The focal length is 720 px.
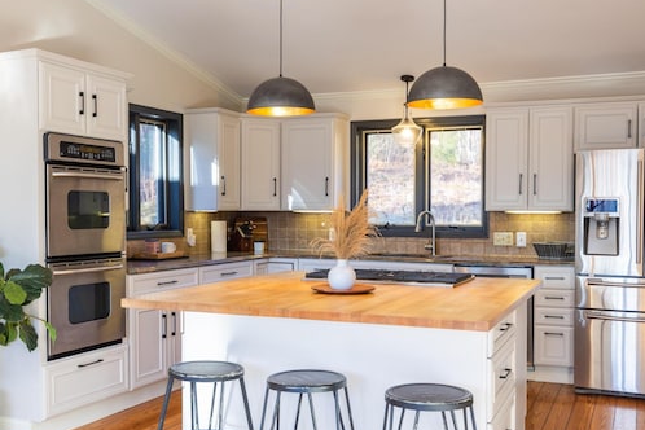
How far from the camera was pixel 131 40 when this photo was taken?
5244 millimetres

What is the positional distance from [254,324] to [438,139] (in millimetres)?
3436

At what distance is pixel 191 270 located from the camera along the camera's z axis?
504cm

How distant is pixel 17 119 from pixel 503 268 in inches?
137

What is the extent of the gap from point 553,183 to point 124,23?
3.39m

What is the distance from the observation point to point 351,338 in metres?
3.10

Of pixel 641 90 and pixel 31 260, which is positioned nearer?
pixel 31 260

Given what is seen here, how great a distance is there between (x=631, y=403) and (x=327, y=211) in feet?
9.33

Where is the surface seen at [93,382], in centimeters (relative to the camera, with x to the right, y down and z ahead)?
(-134, 98, 416)

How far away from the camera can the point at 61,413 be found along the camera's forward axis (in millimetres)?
3948

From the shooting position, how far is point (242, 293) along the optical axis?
10.9ft

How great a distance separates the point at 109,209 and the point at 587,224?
3215 mm

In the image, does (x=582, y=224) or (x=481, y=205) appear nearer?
(x=582, y=224)

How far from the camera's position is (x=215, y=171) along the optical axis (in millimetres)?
5949

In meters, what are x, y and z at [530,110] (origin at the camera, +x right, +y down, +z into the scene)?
(1.58, -0.79, 5.54)

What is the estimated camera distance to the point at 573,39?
5.07 meters

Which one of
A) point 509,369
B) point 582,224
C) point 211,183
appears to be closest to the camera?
point 509,369

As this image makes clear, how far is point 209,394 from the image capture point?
3366mm

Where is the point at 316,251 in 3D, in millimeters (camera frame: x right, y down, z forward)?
(-53, 329, 6389)

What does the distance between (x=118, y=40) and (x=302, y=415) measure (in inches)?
125

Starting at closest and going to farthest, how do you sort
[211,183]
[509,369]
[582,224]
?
[509,369] → [582,224] → [211,183]

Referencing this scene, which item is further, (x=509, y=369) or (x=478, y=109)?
(x=478, y=109)

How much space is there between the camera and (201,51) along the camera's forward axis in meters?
5.73
